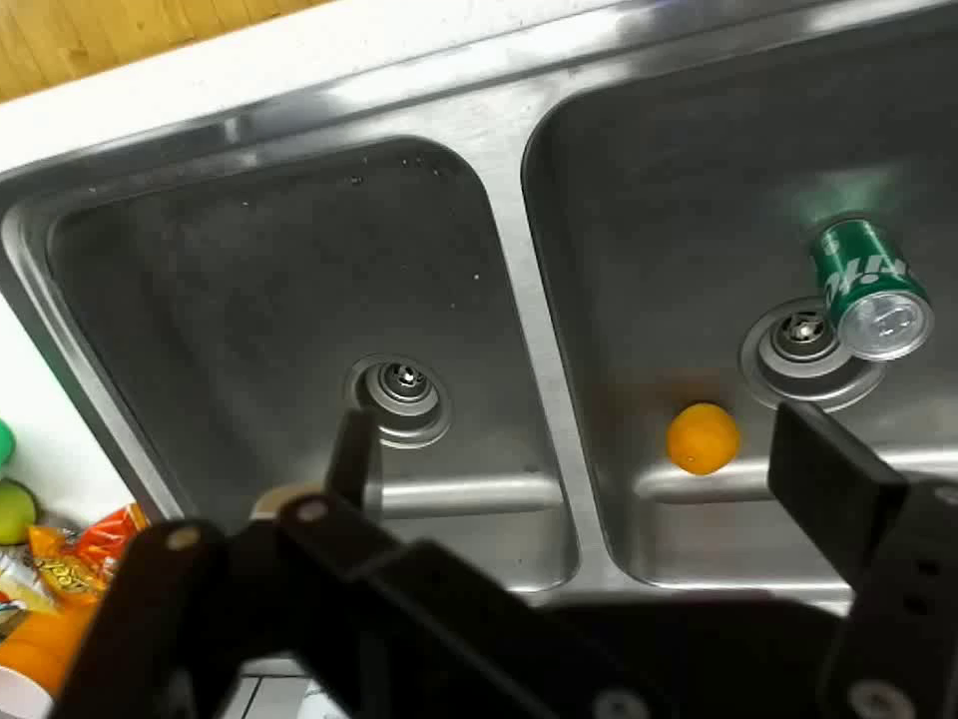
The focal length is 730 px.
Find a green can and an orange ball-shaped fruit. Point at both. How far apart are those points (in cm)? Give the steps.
Green can: at (857, 261), depth ≈ 48.2 cm
Orange ball-shaped fruit: at (702, 438), depth ≈ 61.3 cm
Gap in the image plane ≈ 14.2 cm
Depth gap = 61.3 − 48.2 = 13.1 cm
Total distance = √(gap in the image plane² + depth gap²) = √(14.2² + 13.1²) = 19.3 cm
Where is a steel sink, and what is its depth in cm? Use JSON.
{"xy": [537, 329], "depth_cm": 49.7}
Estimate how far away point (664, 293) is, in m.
0.579
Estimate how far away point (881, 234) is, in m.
0.512
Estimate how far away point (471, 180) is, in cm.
47.3
